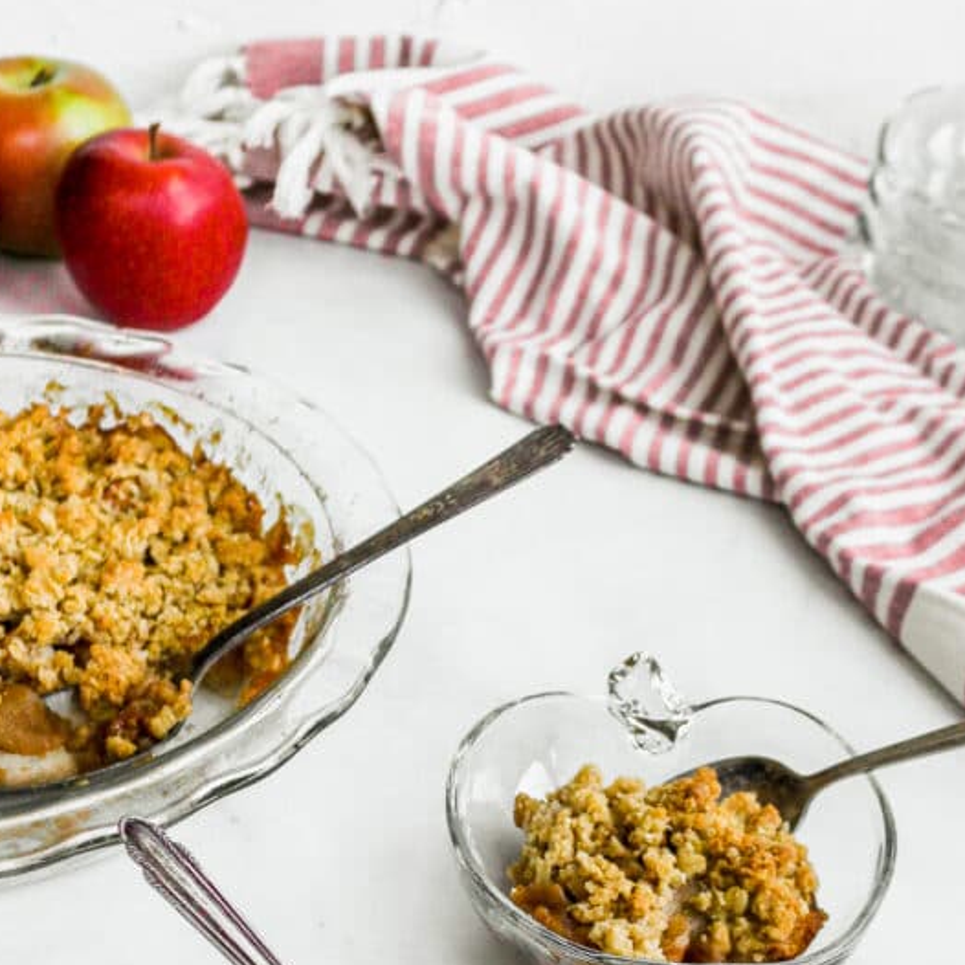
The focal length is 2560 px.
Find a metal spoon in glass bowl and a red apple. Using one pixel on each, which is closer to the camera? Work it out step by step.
Metal spoon in glass bowl: at (343, 565), depth ≈ 70.7 cm
Red apple: at (151, 226), depth ≈ 85.9 cm
Comparison: 70.7 < 85.9
Closer: metal spoon in glass bowl
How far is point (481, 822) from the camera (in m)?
0.685
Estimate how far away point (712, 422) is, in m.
0.860
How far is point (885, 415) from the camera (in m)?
0.859
